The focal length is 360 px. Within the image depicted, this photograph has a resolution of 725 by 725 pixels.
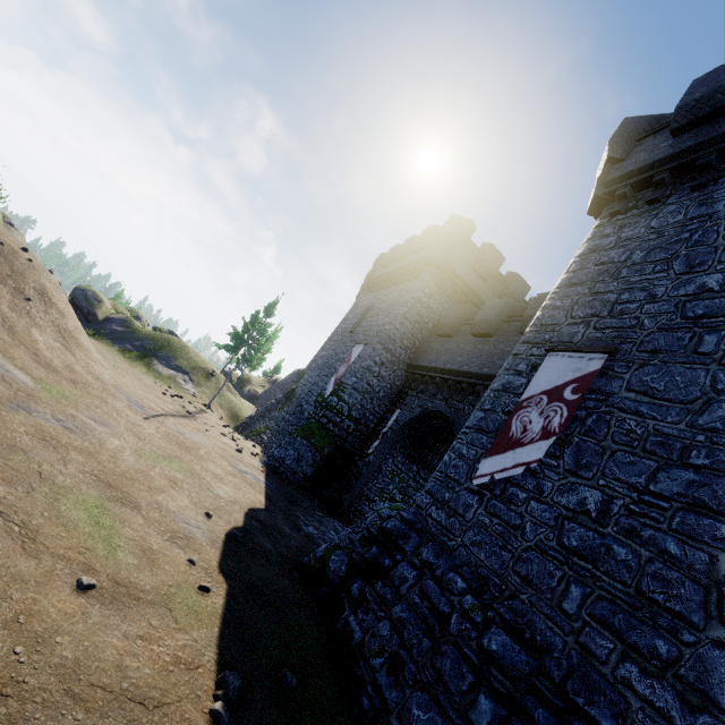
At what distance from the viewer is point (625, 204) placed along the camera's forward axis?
417 inches

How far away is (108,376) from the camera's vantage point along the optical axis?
44.6 ft

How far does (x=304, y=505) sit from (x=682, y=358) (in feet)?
43.4

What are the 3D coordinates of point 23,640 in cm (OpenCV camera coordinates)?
(-335, 274, 357)

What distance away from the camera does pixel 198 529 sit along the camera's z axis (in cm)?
768

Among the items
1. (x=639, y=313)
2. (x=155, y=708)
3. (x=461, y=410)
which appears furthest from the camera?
(x=461, y=410)

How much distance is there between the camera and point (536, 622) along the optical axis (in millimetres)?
5719

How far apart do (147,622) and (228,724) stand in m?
1.57

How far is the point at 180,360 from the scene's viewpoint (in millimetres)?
26812

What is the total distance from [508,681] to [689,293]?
7738 millimetres

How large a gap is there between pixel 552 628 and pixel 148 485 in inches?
322

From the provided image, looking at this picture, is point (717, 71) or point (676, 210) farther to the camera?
point (717, 71)

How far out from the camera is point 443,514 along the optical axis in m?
8.57

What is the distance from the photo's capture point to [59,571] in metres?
4.52

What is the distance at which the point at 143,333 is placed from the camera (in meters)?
28.4

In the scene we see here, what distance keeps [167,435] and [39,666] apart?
9138 millimetres

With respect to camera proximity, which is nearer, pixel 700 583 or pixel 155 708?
pixel 155 708

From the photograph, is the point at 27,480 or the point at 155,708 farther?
the point at 27,480

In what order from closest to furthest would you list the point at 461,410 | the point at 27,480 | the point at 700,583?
1. the point at 700,583
2. the point at 27,480
3. the point at 461,410

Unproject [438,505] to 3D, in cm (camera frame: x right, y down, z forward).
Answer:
(187, 350, 886)

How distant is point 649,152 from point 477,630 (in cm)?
1325

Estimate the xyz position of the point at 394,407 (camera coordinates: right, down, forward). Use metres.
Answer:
(1.76, 2.44, 19.73)

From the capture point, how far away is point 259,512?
10.8 m
